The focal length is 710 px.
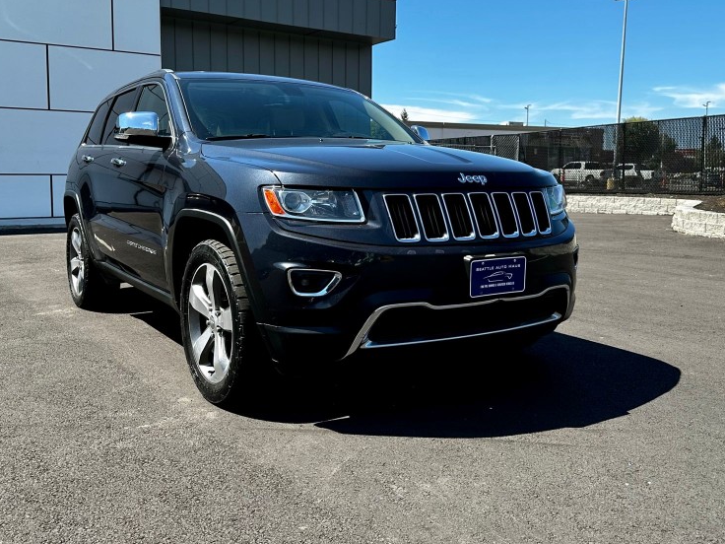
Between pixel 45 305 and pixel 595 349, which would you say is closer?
pixel 595 349

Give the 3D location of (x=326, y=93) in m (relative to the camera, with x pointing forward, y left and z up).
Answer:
(5.06, 0.26, 1.29)

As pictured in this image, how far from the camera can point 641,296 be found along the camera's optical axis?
702 centimetres

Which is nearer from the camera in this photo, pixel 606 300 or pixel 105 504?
pixel 105 504

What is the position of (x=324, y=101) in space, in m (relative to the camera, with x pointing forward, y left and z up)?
(4.91, 0.27, 1.20)

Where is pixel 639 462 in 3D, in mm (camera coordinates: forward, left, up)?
(3060, -1177, -806)

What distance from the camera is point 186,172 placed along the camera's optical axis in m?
3.87

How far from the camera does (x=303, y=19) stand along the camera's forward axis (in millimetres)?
20118

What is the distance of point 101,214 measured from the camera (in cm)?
537

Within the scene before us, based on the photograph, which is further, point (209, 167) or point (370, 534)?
point (209, 167)

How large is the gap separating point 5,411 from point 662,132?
18350 millimetres

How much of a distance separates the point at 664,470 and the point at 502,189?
4.84 feet

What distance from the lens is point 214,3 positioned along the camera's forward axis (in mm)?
18505

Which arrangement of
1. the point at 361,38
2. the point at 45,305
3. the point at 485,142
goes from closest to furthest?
the point at 45,305 < the point at 361,38 < the point at 485,142

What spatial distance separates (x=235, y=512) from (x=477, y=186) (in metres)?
1.86

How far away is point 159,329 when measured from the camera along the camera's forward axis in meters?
5.48

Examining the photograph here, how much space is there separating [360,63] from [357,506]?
2130 centimetres

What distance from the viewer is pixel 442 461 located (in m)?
3.07

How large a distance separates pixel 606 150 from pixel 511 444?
19.6 meters

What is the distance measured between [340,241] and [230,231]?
0.58 m

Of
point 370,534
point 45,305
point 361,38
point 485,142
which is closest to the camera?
point 370,534

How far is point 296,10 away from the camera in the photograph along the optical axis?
20.0 meters

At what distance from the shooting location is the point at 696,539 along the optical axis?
8.12 ft
